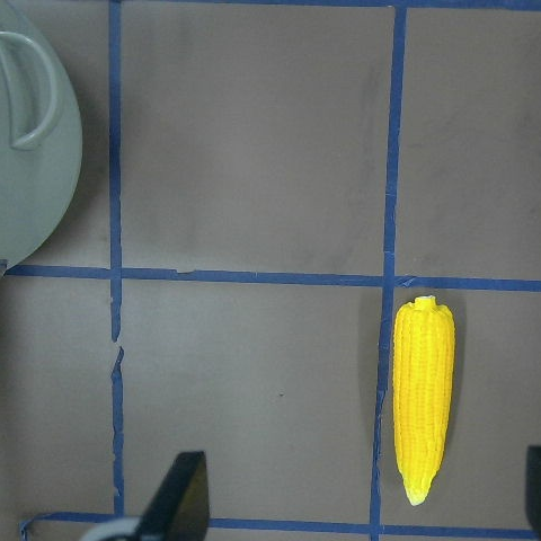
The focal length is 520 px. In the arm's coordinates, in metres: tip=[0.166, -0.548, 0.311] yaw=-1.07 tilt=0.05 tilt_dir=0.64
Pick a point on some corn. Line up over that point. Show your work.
Corn: at (424, 340)
Where the gripper would land: (343, 316)
Error right in the image ≈ 0.065 m
Error up in the image ≈ -0.015 m
Image right, in the arm's axes = (cos(yaw), sin(yaw)) = (cos(-1.07), sin(-1.07)) = (0.480, -0.877)
Image up, in the arm's axes = (-sin(yaw), cos(yaw)) = (0.877, 0.480)
Move = error right × image right + error up × image up = 0.065 × (0.480, -0.877) + (-0.015) × (0.877, 0.480) = (0.018, -0.064) m
Target = tip + move = (0.166, -0.548) + (0.018, -0.064) = (0.184, -0.612) m
Distance to move = √(0.018² + (-0.064)²) = 0.066 m
Lined up to begin with (within 0.02 m)? 0.066 ≥ 0.02, so no
